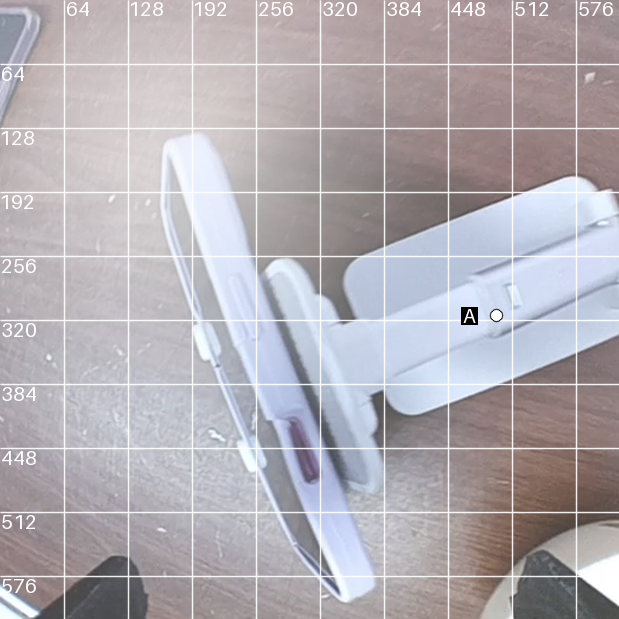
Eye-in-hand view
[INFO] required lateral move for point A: Right.
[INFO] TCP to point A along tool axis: 7 cm.
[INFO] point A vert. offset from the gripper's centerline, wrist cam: Up by 4 cm.
